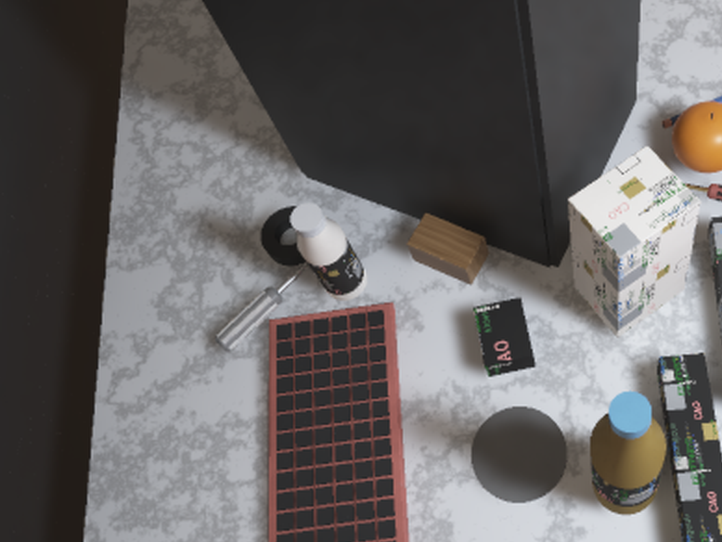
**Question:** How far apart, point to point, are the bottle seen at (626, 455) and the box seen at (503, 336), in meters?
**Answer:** 0.231

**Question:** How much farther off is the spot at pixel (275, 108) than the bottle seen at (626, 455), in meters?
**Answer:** 0.255

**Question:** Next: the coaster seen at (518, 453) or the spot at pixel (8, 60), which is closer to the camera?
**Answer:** coaster seen at (518, 453)

